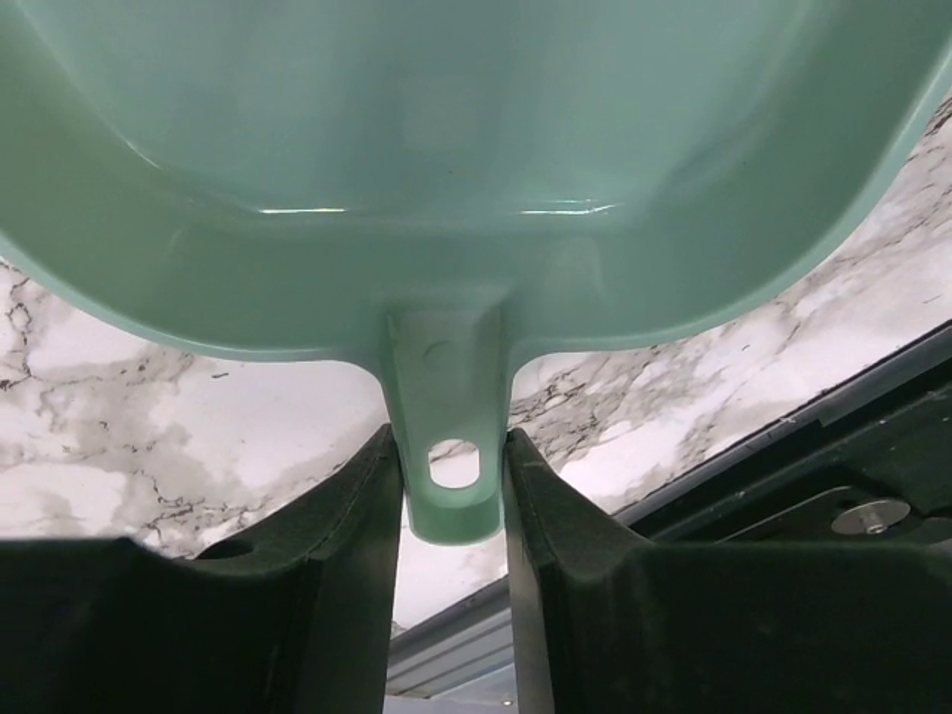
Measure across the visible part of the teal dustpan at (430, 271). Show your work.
Actual span ≈ 13.1 cm
Opposite edges: (27, 271), (806, 271)
Apparent span = 806 - 27 = 779 px
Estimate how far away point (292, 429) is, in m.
0.184
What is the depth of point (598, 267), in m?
0.120
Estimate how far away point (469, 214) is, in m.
0.121
